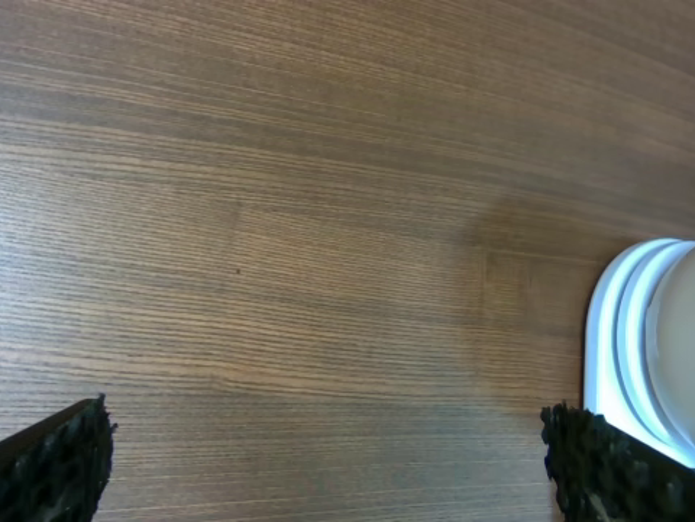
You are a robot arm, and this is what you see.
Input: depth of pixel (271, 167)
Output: around 26.6 cm
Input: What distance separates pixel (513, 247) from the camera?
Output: around 31.8 cm
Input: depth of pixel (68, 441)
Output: around 8.0 cm
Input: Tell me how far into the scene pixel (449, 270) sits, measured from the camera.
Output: around 29.9 cm
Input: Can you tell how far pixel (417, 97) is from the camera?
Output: around 30.4 cm
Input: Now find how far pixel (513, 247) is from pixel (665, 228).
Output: around 15.1 cm
